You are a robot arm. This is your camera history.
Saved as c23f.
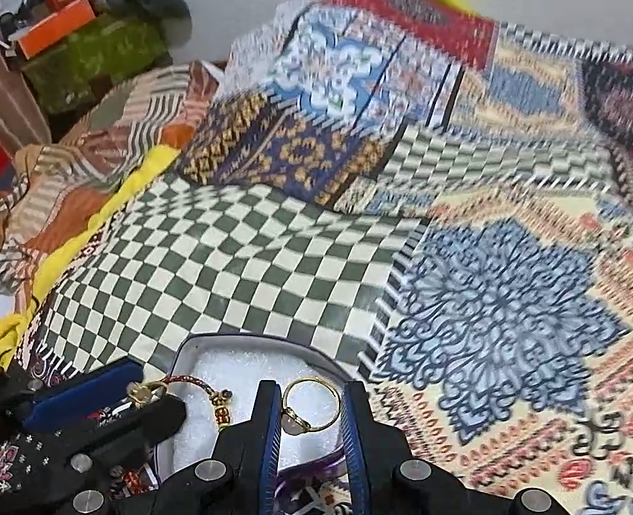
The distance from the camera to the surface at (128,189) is 44.4 centimeters.
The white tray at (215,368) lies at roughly 19.0 centimeters from the camera.
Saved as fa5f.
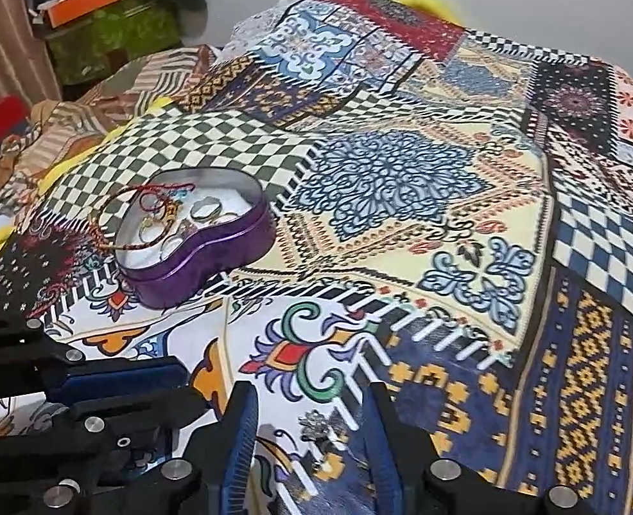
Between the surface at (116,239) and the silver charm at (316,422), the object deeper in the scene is the surface at (116,239).
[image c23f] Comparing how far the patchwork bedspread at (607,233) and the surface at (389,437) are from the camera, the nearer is the surface at (389,437).
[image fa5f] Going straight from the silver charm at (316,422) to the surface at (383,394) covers 4.5 centimeters.
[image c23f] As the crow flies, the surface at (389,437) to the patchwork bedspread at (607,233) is 21.3 centimeters.
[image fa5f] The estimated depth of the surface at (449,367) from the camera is 15.1 centimeters.
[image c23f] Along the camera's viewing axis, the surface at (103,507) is 5.8 centimeters out.
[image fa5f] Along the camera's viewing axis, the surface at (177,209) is 25.5 centimeters out.
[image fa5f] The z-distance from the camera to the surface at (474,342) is 15.7 centimeters.
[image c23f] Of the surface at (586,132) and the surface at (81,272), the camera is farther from the surface at (586,132).
